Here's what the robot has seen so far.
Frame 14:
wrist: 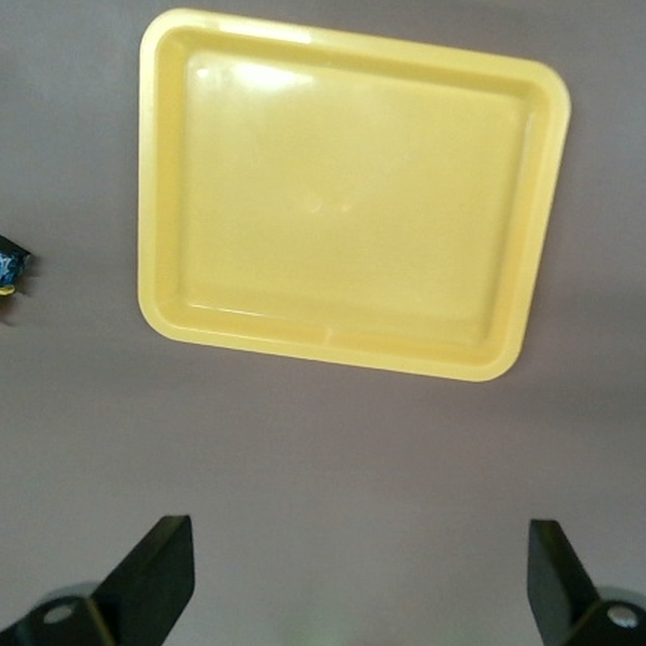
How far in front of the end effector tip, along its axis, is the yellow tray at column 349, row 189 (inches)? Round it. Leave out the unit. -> 14
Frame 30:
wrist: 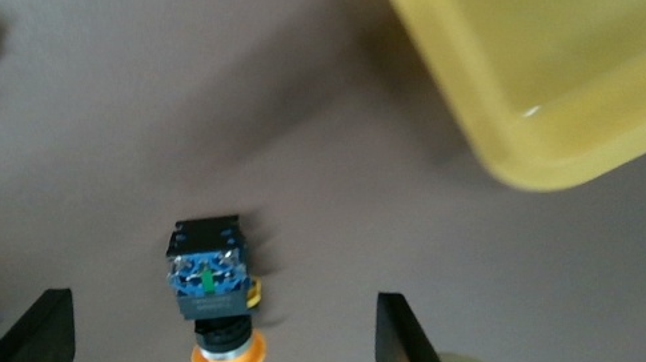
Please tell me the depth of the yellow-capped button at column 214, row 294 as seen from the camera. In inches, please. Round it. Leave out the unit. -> 9
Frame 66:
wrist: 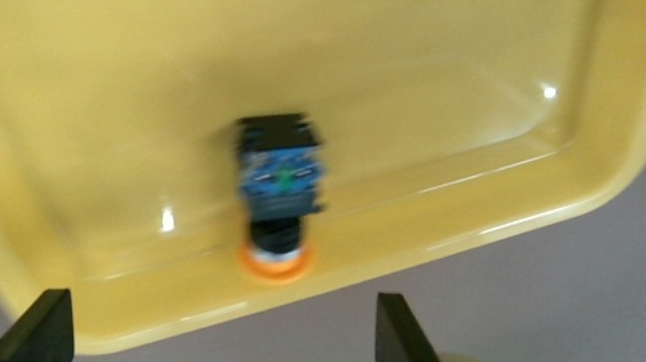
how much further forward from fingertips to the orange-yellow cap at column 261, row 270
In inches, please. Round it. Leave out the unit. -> 4
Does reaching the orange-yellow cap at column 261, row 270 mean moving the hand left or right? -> right
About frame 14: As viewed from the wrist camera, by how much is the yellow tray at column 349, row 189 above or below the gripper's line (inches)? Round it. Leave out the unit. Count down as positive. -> -5
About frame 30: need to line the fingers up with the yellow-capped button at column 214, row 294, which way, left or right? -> left
